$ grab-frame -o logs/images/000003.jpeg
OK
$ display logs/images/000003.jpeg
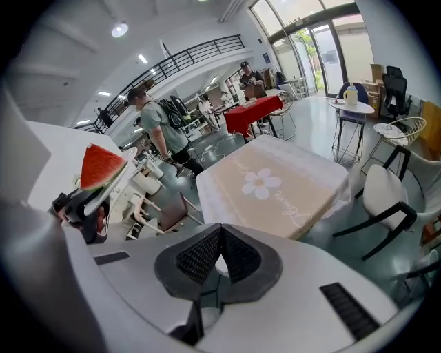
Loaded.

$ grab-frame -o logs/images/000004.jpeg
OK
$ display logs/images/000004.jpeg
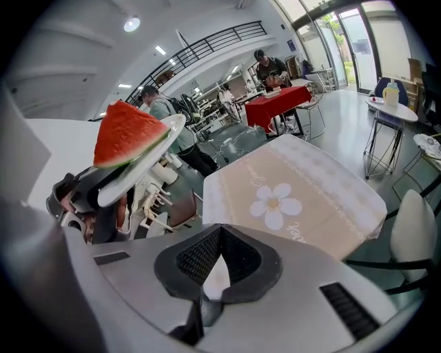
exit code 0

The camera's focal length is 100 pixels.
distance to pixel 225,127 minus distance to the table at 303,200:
371cm
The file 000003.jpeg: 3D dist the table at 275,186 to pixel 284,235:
20cm
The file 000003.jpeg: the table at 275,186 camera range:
41cm
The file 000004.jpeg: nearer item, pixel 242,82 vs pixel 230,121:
pixel 230,121
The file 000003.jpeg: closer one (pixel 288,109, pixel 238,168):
pixel 238,168
